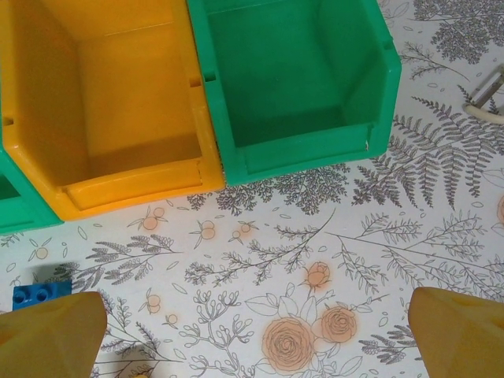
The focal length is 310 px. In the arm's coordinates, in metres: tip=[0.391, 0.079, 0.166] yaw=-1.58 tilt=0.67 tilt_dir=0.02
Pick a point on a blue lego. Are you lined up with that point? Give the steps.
Blue lego: pixel (27, 295)
Where the gripper would land if it went straight down: (261, 279)
Offset right in the image ≈ -0.167 m
Offset up in the image ≈ -0.008 m
Image right, in the arm's axes = (cos(yaw), sin(yaw)) = (cos(-1.58), sin(-1.58)) = (-0.009, -1.000)
Image up, in the arm's axes = (-sin(yaw), cos(yaw)) = (1.000, -0.009)
Move = offset right × image right + offset up × image up = -0.167 × (-0.009, -1.000) + (-0.008) × (1.000, -0.009) = (-0.006, 0.167) m
New position = tip + move = (0.391, 0.079) + (-0.006, 0.167) = (0.385, 0.246) m
Distance to move = √((-0.006)² + 0.167²) = 0.167 m
Lined up (within 0.02 m)? 0.167 ≥ 0.02, so no
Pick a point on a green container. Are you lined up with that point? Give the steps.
Green container: pixel (302, 74)
Where the gripper would land if it went straight down: (261, 279)
Offset right in the image ≈ 0.040 m
Offset up in the image ≈ 0.173 m
Image right, in the arm's axes = (cos(yaw), sin(yaw)) = (cos(-1.58), sin(-1.58)) = (-0.009, -1.000)
Image up, in the arm's axes = (-sin(yaw), cos(yaw)) = (1.000, -0.009)
Move = offset right × image right + offset up × image up = 0.040 × (-0.009, -1.000) + 0.173 × (1.000, -0.009) = (0.173, -0.042) m
New position = tip + move = (0.391, 0.079) + (0.173, -0.042) = (0.564, 0.037) m
Distance to move = √(0.173² + (-0.042)²) = 0.178 m
Lined up (within 0.02 m)? 0.178 ≥ 0.02, so no
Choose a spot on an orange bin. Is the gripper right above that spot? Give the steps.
Orange bin: pixel (109, 131)
Where the gripper would land if it went straight down: (261, 279)
Offset right in the image ≈ -0.125 m
Offset up in the image ≈ 0.123 m
Image right, in the arm's axes = (cos(yaw), sin(yaw)) = (cos(-1.58), sin(-1.58)) = (-0.009, -1.000)
Image up, in the arm's axes = (-sin(yaw), cos(yaw)) = (1.000, -0.009)
Move = offset right × image right + offset up × image up = -0.125 × (-0.009, -1.000) + 0.123 × (1.000, -0.009) = (0.124, 0.124) m
New position = tip + move = (0.391, 0.079) + (0.124, 0.124) = (0.515, 0.203) m
Distance to move = √(0.124² + 0.124²) = 0.175 m
Lined up (within 0.02 m)? 0.175 ≥ 0.02, so no
